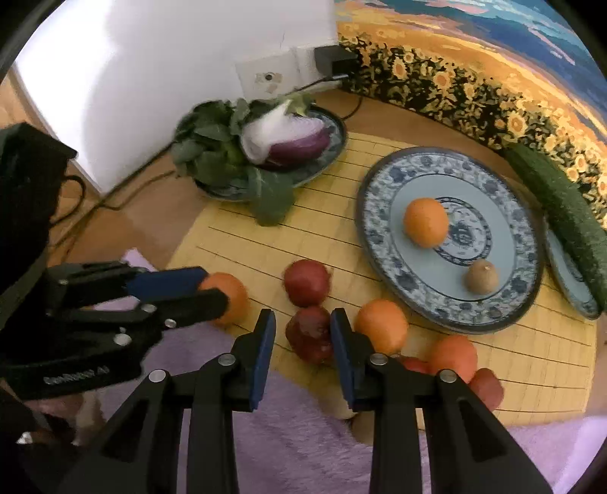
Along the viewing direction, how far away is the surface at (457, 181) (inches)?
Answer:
7.1in or so.
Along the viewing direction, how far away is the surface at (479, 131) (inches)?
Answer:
8.1in or so.
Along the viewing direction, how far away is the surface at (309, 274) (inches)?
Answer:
5.4in or so.
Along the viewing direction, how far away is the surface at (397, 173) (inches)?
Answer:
7.4in or so.
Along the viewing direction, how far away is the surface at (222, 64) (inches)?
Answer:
9.5in or so.
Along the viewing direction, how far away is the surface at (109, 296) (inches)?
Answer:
4.5in or so.
